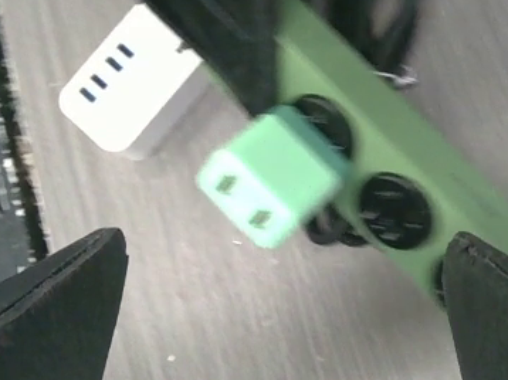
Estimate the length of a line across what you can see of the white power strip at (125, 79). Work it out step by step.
Actual size ≈ 5.7 cm
Endpoints: (95, 52), (175, 123)
Apparent size = √((175 − 95)² + (123 − 52)²) = 107 px
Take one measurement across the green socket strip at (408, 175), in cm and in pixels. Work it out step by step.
Actual size ≈ 5.2 cm
Endpoints: (355, 230), (445, 139)
Apparent size = √((445 − 355)² + (230 − 139)²) = 128 px
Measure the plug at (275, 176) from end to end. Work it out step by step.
Actual size ≈ 3.9 cm
Endpoints: (237, 138), (313, 214)
Apparent size = √((313 − 237)² + (214 − 138)²) = 107 px
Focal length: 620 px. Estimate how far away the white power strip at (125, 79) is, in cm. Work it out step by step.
Distance from the camera = focal length × actual size / apparent size = 620 × 5.7 / 107 = 33.0 cm
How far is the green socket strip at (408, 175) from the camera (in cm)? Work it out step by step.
Distance from the camera = focal length × actual size / apparent size = 620 × 5.2 / 128 = 25.2 cm
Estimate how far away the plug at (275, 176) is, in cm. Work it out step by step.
Distance from the camera = focal length × actual size / apparent size = 620 × 3.9 / 107 = 22.6 cm
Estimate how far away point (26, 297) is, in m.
0.10
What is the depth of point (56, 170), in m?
0.36
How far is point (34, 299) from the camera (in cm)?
10.0
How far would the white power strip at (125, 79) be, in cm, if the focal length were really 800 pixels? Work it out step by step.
Distance from the camera = focal length × actual size / apparent size = 800 × 5.7 / 107 = 42.6 cm
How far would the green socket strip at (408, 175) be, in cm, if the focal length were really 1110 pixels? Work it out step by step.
Distance from the camera = focal length × actual size / apparent size = 1110 × 5.2 / 128 = 45.1 cm
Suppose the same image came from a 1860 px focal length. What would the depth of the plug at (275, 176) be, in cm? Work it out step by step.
Distance from the camera = focal length × actual size / apparent size = 1860 × 3.9 / 107 = 67.8 cm
